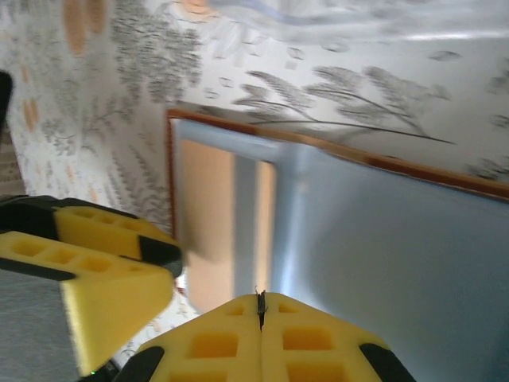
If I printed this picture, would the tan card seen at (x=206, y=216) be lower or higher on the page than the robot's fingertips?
The tan card seen at (x=206, y=216) is higher in the picture.
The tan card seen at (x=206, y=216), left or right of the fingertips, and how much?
That's 2.3 cm left.
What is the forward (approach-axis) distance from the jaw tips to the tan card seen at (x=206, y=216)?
4.8 cm in the pointing direction.
